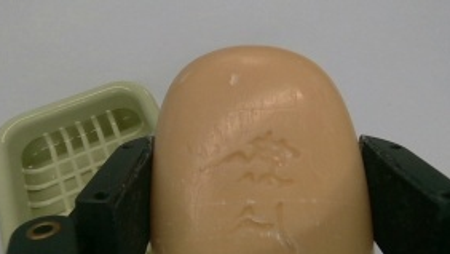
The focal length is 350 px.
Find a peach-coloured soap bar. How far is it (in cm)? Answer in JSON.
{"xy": [264, 235], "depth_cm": 7.4}
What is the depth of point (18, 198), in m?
0.159
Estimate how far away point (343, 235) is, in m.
0.077
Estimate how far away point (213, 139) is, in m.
0.082
